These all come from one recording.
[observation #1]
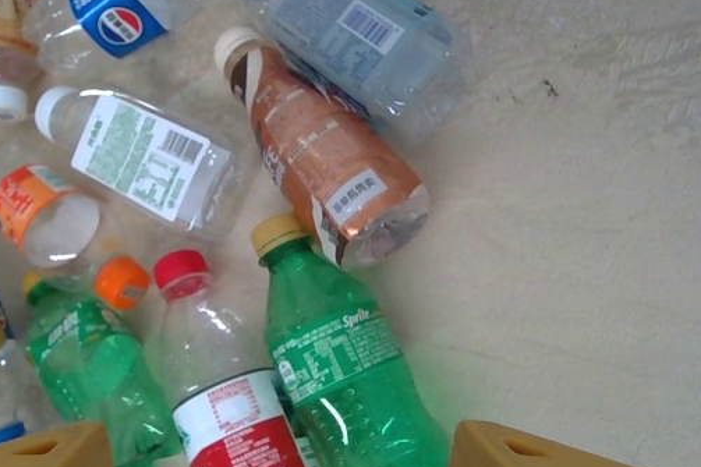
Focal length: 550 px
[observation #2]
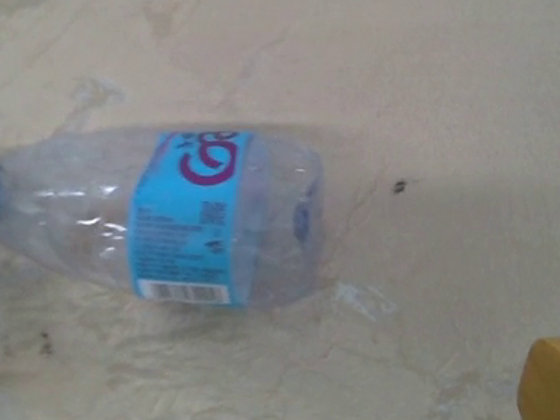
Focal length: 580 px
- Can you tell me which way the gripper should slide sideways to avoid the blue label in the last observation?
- right
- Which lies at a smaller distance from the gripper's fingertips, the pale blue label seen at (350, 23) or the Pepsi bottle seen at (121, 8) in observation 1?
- the pale blue label
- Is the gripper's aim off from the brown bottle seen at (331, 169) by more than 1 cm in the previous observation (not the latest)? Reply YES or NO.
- YES
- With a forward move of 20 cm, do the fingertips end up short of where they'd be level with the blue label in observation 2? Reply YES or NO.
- NO
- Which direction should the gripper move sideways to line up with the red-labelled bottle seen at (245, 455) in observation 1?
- left
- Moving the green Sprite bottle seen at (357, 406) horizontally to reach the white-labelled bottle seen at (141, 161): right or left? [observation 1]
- left
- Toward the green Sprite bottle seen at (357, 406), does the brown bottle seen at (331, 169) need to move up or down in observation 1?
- down
